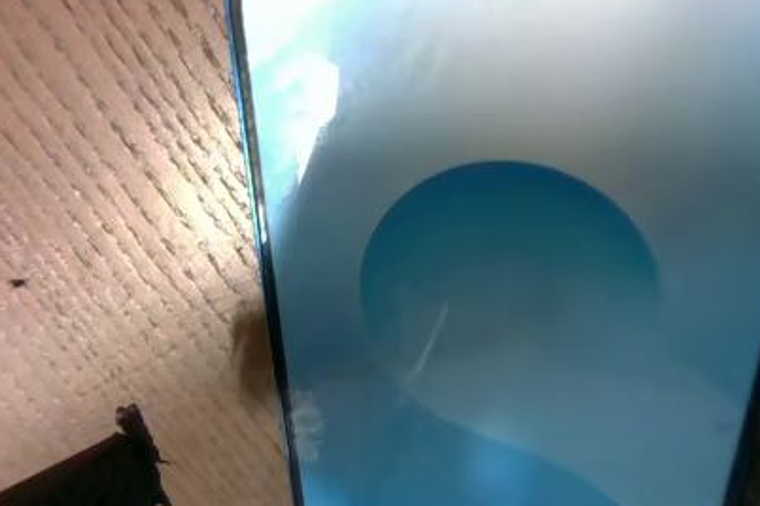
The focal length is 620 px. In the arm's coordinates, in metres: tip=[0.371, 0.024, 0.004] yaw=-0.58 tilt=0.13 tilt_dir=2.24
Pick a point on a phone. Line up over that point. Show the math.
Phone: at (543, 99)
Spot straight below the gripper: (455, 429)
Offset right in the picture ≈ 0.012 m
Offset up in the picture ≈ 0.055 m
Picture right, in the arm's axes = (cos(yaw), sin(yaw)) = (cos(-0.58), sin(-0.58)) = (0.836, -0.548)
Picture up, in the arm's axes = (-sin(yaw), cos(yaw)) = (0.548, 0.836)
Move = offset right × picture right + offset up × picture up = 0.012 × (0.836, -0.548) + 0.055 × (0.548, 0.836) = (0.040, 0.039) m
Target = tip + move = (0.371, 0.024) + (0.040, 0.039) = (0.411, 0.063) m
Distance to move = √(0.040² + 0.039²) = 0.056 m
Lined up before the move (within 0.02 m)? 0.056 ≥ 0.02, so no
